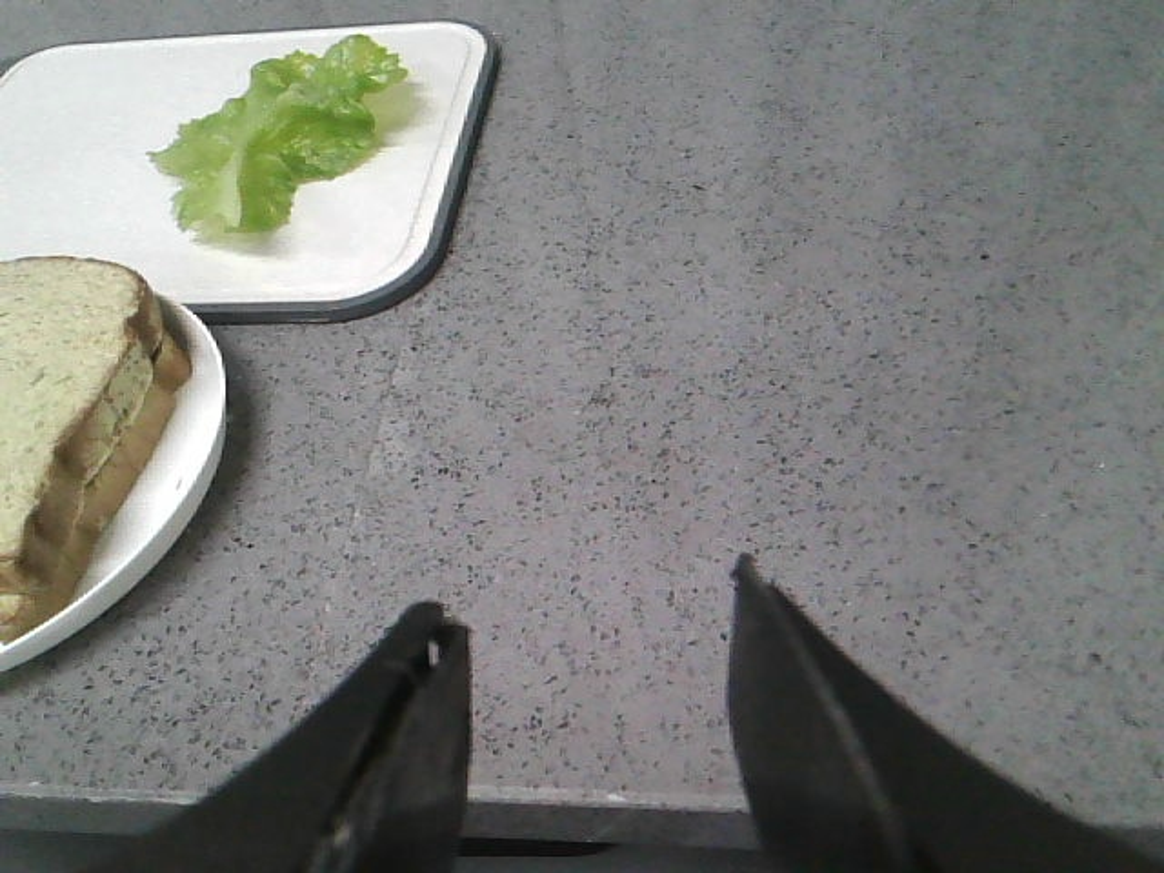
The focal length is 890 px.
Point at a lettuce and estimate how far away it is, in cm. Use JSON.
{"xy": [301, 126], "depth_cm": 44.4}
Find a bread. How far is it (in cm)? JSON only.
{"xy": [95, 368], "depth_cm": 32.2}
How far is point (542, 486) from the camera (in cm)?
31.6
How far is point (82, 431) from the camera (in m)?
0.31
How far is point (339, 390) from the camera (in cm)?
35.7
